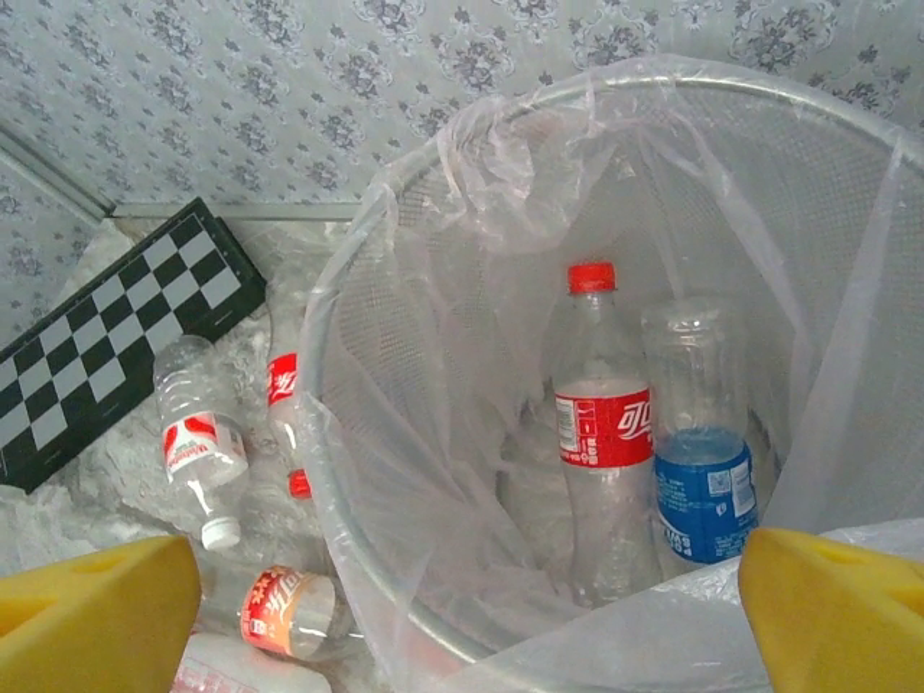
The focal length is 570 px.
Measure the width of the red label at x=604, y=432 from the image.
Probably around 0.058 m.
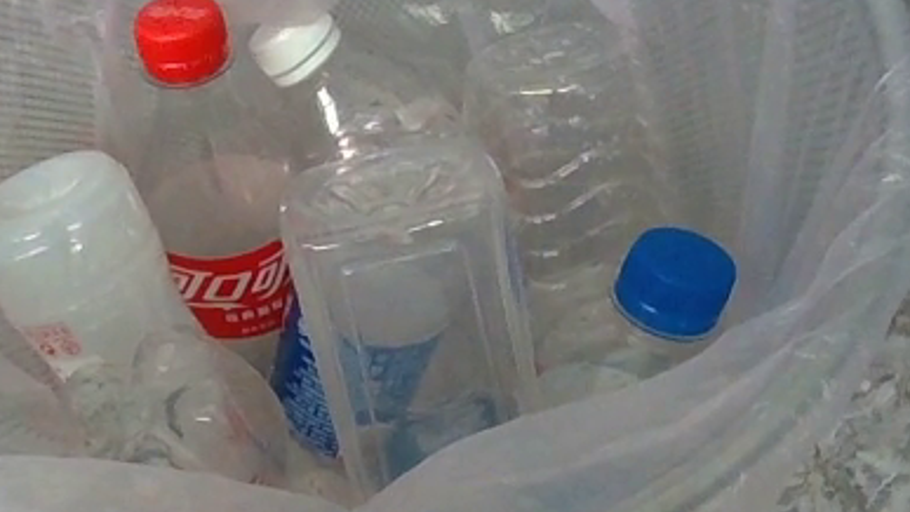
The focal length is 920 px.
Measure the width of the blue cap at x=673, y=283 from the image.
Probably around 0.029 m.
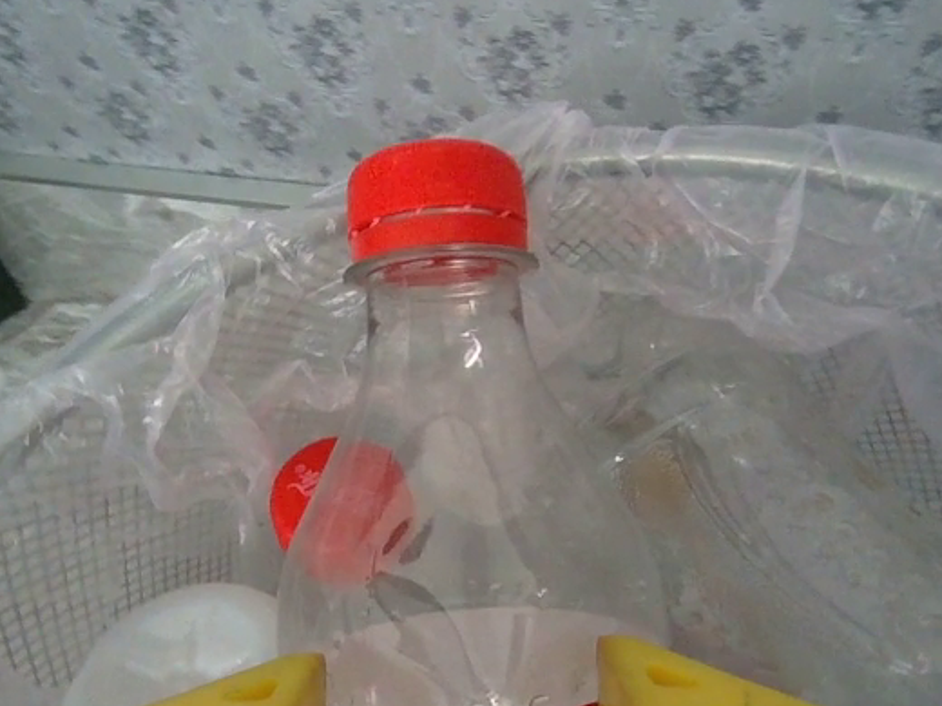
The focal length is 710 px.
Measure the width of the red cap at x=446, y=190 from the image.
Probably around 0.013 m.
